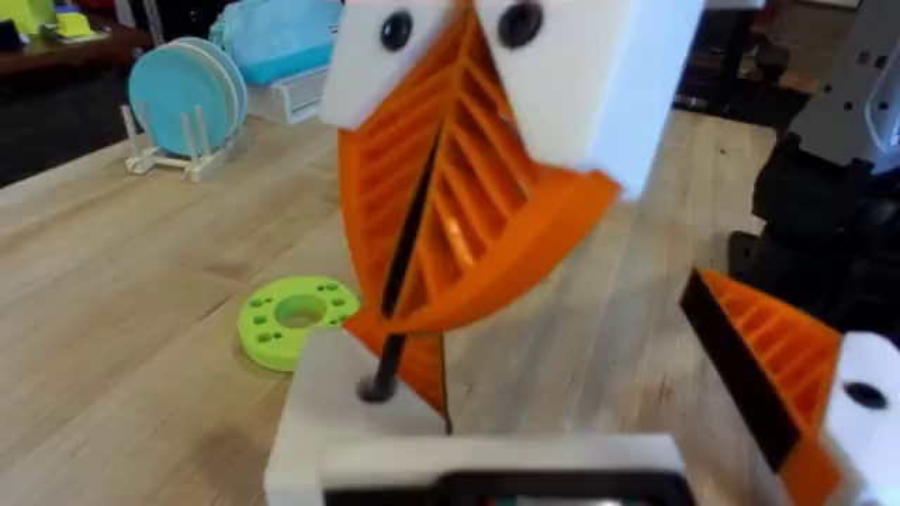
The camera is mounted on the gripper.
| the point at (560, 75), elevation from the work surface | 0.263 m |
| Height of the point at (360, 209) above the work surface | 0.223 m |
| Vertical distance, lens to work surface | 0.290 m |
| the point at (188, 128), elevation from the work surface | 0.045 m |
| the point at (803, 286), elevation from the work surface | 0.046 m |
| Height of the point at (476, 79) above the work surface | 0.257 m |
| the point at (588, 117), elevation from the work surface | 0.259 m |
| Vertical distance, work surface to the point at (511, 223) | 0.236 m |
